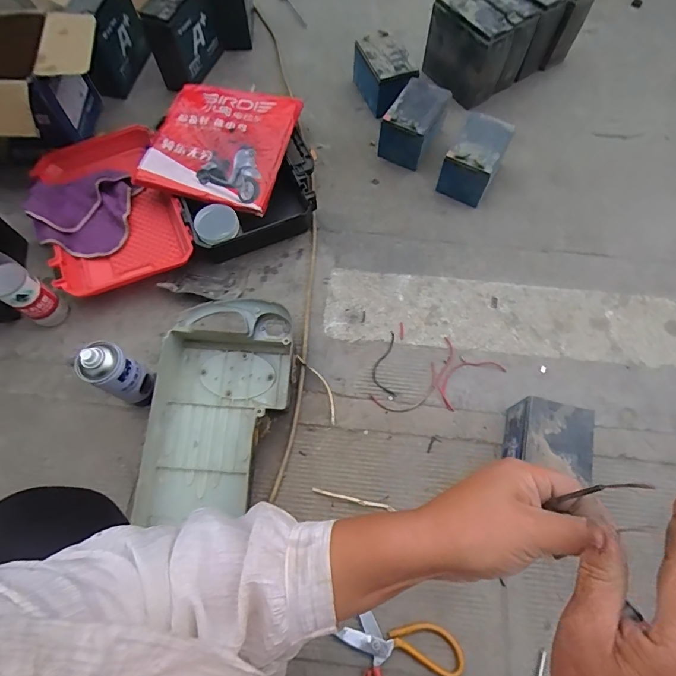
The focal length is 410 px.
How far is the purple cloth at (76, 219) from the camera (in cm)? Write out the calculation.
Endpoints: (25, 213), (130, 213)
Real size ≈ 21.7 cm
Size in pixels = 130 - 25 = 105 px
Depth = focal length · real size / size in pixels = 410 · 21.7 / 105 = 84.7 cm
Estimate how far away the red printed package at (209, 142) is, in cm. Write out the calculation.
Endpoints: (158, 128), (280, 166)
Real size ≈ 26.7 cm
Size in pixels = √((280 - 158)² + (166 - 128)²) = 128 px
Depth = focal length · real size / size in pixels = 410 · 26.7 / 128 = 85.5 cm
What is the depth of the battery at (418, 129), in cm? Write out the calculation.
Endpoints: (434, 83), (389, 161)
Real size ≈ 20.5 cm
Size in pixels = √((434 - 389)² + (161 - 83)²) = 90 px
Depth = focal length · real size / size in pixels = 410 · 20.5 / 90 = 93.4 cm
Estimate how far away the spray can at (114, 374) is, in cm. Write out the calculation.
Endpoints: (77, 352), (153, 391)
Real size ≈ 13.6 cm
Size in pixels = √((153 - 77)² + (391 - 352)²) = 85 px
Depth = focal length · real size / size in pixels = 410 · 13.6 / 85 = 65.6 cm
